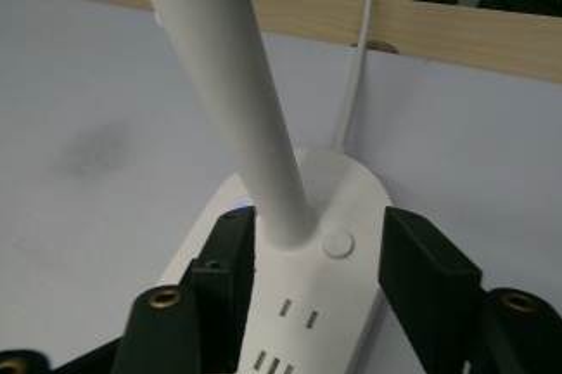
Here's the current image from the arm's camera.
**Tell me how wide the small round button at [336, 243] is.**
1.5 centimetres

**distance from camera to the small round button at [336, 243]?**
17.2 centimetres

